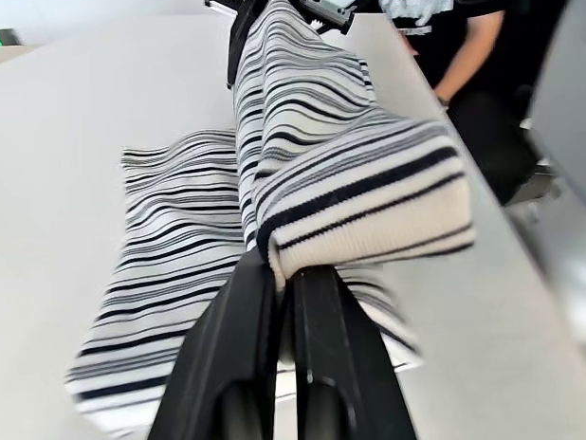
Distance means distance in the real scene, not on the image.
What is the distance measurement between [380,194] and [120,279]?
0.487ft

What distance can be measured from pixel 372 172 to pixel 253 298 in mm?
42

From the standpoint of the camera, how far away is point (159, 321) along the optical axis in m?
0.131

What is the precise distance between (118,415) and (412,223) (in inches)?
5.17

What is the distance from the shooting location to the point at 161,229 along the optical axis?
17.3cm

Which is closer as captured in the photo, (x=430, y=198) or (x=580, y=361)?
(x=430, y=198)

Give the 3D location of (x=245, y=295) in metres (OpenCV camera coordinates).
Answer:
(-0.011, 0.017, 0.063)

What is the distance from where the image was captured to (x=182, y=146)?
0.807ft

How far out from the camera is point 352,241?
0.070 m

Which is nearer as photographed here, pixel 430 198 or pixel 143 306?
pixel 430 198

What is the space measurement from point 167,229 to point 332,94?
118 mm

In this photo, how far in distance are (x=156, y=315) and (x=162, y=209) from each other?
0.260ft

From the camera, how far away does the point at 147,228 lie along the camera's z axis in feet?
0.589

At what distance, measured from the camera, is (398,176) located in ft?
0.230

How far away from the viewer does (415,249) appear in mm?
73

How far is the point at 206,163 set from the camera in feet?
0.727

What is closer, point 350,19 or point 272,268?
point 272,268

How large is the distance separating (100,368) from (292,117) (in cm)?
13.5

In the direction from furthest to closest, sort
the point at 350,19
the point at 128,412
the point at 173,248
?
the point at 350,19
the point at 173,248
the point at 128,412

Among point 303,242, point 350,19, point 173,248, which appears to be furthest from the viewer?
point 350,19

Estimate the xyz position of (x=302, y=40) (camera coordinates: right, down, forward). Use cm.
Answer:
(0.5, -10.4, 17.4)

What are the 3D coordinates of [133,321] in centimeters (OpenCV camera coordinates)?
(-7.6, 4.9, 13.5)

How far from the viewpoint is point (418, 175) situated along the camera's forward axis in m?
0.070
